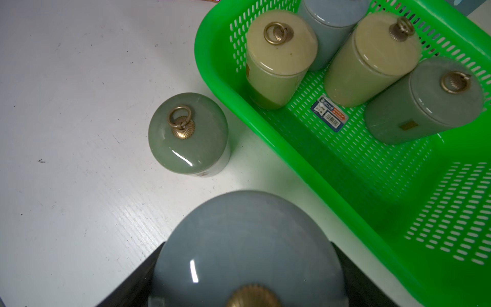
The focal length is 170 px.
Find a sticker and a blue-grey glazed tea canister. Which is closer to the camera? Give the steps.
Sticker: at (324, 108), depth ≈ 27.4 cm
Blue-grey glazed tea canister: at (248, 251), depth ≈ 6.6 cm
Comparison: 6.6 < 27.4
Answer: blue-grey glazed tea canister
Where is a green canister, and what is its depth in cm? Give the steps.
Location: (188, 129)
Opposite edges: (184, 93), (191, 174)
Size in the image = √((191 − 184)² + (174 − 93)²) = 81 px
Physical size ≈ 7.8 cm
Distance = focal length × physical size ÷ size in the image = 170 × 7.8 ÷ 81 = 16.4 cm
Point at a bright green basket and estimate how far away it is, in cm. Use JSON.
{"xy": [408, 194], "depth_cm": 25.4}
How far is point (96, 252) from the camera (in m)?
0.226
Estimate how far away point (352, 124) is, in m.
0.273
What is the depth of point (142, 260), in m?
0.226
